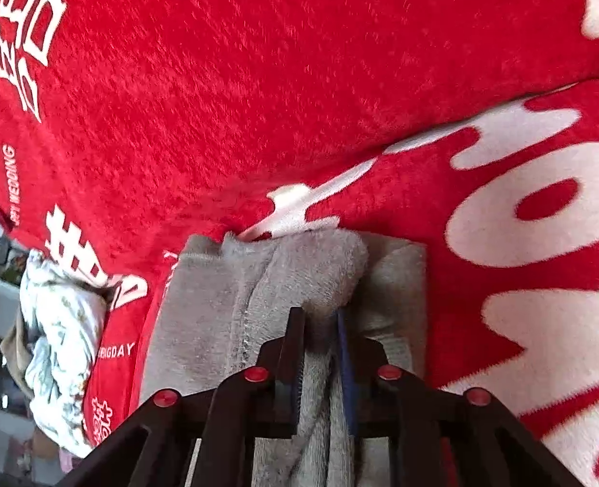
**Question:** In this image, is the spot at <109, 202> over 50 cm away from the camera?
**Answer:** No.

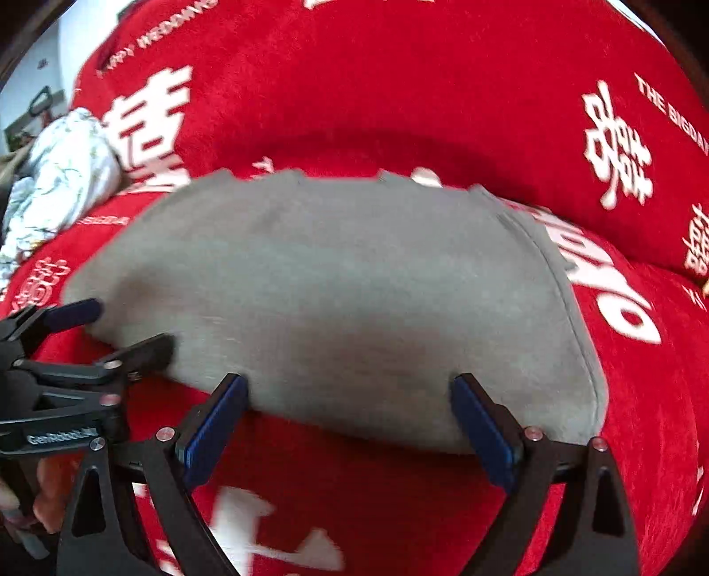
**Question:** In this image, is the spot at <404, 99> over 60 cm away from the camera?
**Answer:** No.

